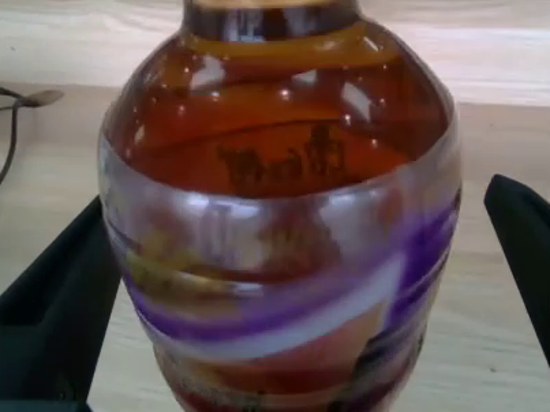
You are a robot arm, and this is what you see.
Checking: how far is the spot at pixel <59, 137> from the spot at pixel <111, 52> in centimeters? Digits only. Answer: 12.2
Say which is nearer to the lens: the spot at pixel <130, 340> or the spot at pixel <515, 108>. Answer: spot at pixel <130, 340>
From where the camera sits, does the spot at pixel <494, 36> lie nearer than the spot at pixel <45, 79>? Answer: Yes.
